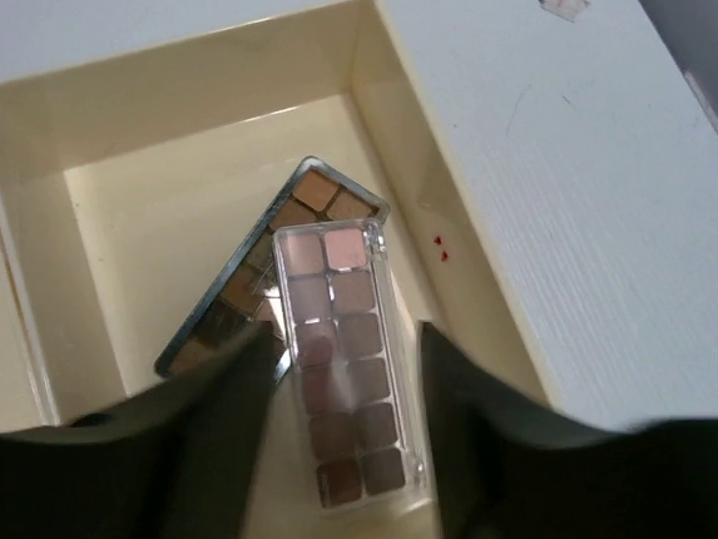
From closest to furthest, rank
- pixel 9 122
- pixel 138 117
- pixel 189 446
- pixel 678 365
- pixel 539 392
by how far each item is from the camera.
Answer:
pixel 189 446
pixel 539 392
pixel 9 122
pixel 138 117
pixel 678 365

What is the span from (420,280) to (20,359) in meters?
0.193

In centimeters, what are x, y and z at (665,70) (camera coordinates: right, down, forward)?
(19.1, -12.4, 30.2)

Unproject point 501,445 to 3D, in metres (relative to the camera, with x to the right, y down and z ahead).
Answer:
(0.018, 0.022, 0.061)

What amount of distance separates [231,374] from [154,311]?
153 millimetres

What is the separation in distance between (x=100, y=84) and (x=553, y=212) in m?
0.230

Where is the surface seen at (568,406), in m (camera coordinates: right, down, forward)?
(0.107, 0.070, 0.247)

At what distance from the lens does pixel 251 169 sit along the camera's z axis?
25.8 cm

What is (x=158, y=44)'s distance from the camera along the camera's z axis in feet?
0.639

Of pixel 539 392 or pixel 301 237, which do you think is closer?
pixel 539 392

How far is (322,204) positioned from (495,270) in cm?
10.2

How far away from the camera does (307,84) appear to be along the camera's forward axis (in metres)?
0.256

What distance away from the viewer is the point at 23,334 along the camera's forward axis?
0.165m

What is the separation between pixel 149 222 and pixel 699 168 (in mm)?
313

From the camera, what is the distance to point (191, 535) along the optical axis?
0.078 metres

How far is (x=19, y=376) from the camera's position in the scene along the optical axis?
225mm

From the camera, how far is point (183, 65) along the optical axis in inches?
8.26

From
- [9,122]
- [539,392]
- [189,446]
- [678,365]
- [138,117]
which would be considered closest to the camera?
[189,446]

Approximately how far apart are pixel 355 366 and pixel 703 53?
0.302 m

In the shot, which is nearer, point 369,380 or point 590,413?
point 369,380

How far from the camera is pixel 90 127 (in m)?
0.226

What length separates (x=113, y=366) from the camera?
0.736 feet

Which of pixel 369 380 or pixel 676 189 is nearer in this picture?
pixel 369 380
